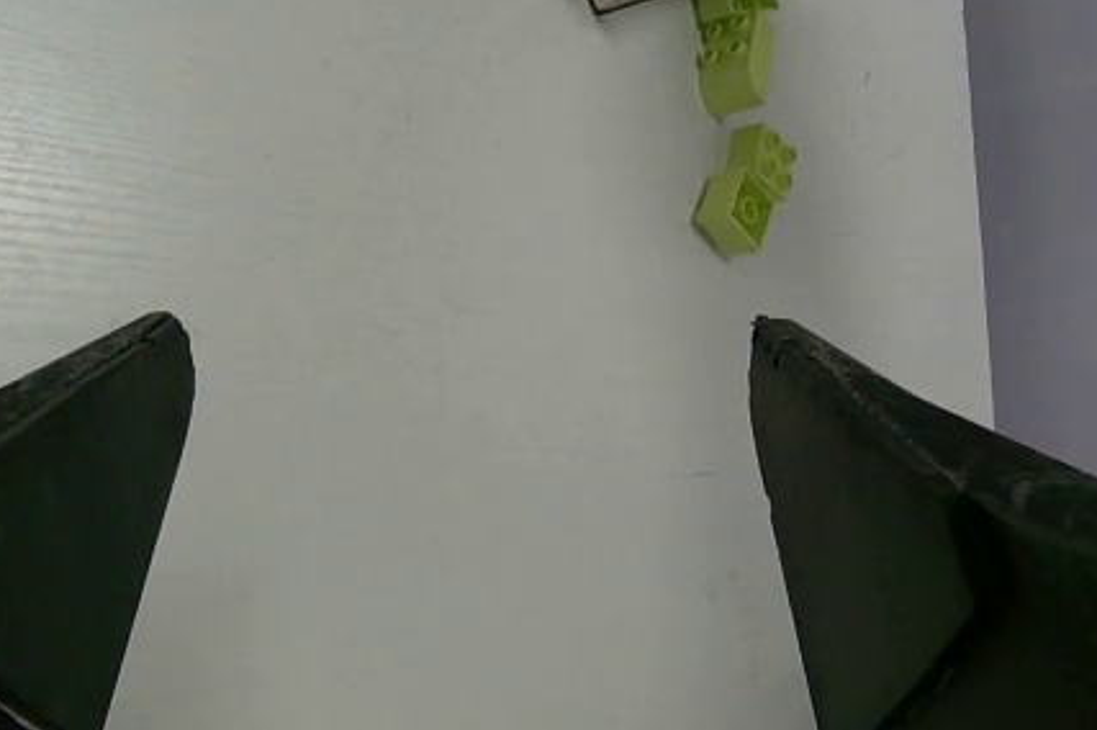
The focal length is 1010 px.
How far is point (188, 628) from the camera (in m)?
0.308
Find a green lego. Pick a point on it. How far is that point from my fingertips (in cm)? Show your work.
Where the fingertips would meet: at (466, 339), depth ≈ 14.9 cm
Green lego: at (736, 204), depth ≈ 50.6 cm
Ahead = object depth - fingertip depth = 50.6 - 14.9 = 35.7 cm
Right of the fingertips ≈ 12.2 cm
Down from the fingertips ≈ -2.7 cm
Total distance = √(ahead² + right² + down²) = √(35.7² + 12.2² + (-2.7)²) = 37.8 cm
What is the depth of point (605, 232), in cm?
46.2
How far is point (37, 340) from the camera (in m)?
0.289
